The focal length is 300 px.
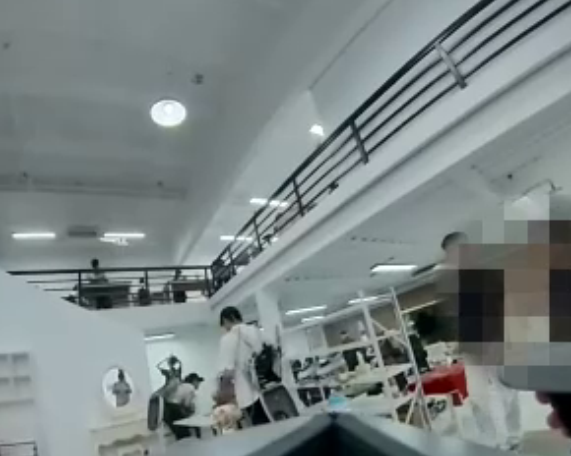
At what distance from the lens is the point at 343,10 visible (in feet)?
11.653

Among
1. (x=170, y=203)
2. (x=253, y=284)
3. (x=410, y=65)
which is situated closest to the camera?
(x=410, y=65)

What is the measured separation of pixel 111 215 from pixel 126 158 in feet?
7.462

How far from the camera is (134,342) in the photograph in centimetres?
433.2

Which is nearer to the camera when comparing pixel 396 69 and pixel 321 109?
pixel 396 69

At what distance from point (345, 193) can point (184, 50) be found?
11.876 ft

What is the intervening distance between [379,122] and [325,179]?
47.00 inches

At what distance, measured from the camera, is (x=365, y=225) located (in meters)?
3.250

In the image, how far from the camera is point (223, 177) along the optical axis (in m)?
6.255

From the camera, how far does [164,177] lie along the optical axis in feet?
23.648

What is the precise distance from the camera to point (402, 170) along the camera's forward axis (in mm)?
2668

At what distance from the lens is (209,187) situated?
6.866 meters

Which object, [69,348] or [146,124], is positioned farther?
[146,124]

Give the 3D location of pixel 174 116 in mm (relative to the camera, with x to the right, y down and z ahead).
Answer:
(-1681, -1678, 4404)

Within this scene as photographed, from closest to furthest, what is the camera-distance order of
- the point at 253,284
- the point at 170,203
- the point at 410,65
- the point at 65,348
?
the point at 410,65 < the point at 65,348 < the point at 253,284 < the point at 170,203

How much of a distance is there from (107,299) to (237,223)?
14.405 ft

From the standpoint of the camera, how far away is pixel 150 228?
8974mm

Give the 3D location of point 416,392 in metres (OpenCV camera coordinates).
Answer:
(1.447, 1.855, 2.810)

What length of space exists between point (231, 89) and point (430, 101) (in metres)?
3.842

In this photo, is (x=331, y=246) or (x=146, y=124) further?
(x=146, y=124)

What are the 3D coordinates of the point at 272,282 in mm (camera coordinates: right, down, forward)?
(-210, 838, 4594)

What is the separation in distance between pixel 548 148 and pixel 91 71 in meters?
6.565

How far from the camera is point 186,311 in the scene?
6239 mm
